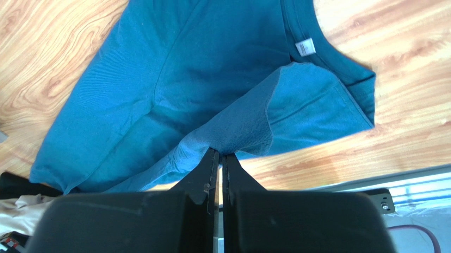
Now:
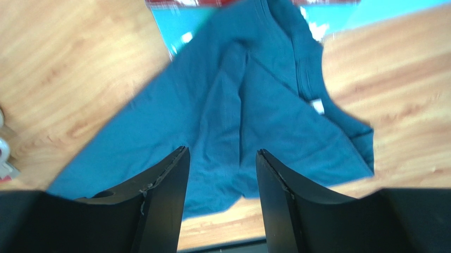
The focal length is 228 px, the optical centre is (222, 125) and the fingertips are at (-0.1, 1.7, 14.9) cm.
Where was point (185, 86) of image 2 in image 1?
[152, 27]
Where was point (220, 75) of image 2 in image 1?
[191, 12]
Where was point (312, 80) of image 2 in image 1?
[300, 12]
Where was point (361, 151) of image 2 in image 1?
[360, 101]
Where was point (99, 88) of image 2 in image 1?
[64, 37]
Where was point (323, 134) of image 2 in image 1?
[316, 84]
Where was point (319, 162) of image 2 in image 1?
[312, 116]
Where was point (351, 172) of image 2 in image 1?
[348, 126]
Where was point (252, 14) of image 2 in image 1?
out of view
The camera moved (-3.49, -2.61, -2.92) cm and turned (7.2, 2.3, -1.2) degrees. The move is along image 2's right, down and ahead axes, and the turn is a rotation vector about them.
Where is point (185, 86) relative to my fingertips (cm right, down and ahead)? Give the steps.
In image 1: (152, 27)
Lens distortion: small
Corrected for the turn = (152, 27) rotated by (-7.2, -2.3, 1.2) degrees = (147, 57)
Disparity in x = 147 − 185 = -38 px
Pixels from centre = 147 − 222 = -75 px
Depth = (focal length × move right − pixels from centre × move ahead) ÷ disparity = (228 × (-3.49) − (-75) × (-2.92)) ÷ (-38) = (-795.72 − 219) ÷ (-38) = -1014.72 ÷ (-38) = 26.7 cm
Right of the camera = (x − centre x) × depth ÷ focal length = (185 − 222) × 26.7 ÷ 228 = -4.3 cm
Down from the camera = (y − centre y) × depth ÷ focal length = (86 − 125) × 26.7 ÷ 228 = -4.6 cm
Offset = (right, down, depth) − fingertips = (-4.3, -4.6, 26.7) − (-0.1, 1.7, 14.9) = (-4.2, -6.3, 11.8) cm
Between the fingers? no
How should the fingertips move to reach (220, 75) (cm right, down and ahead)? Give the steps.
In image 1: (191, 12)
Lens distortion: small
Corrected for the turn = (191, 12) rotated by (-7.2, -2.3, 1.2) degrees = (185, 45)
Disparity in x = 185 − 220 = -35 px
Pixels from centre = 185 − 222 = -37 px
Depth = (focal length × move right − pixels from centre × move ahead) ÷ disparity = (228 × (-3.49) − (-37) × (-2.92)) ÷ (-35) = (-795.72 − 108.04) ÷ (-35) = -903.76 ÷ (-35) = 25.8 cm
Right of the camera = (x − centre x) × depth ÷ focal length = (220 − 222) × 25.8 ÷ 228 = -0.2 cm
Down from the camera = (y − centre y) × depth ÷ focal length = (75 − 125) × 25.8 ÷ 228 = -5.7 cm
Offset = (right, down, depth) − fingertips = (-0.2, -5.7, 25.8) − (-0.1, 1.7, 14.9) = (-0.1, -7.4, 10.9) cm
Between the fingers? no
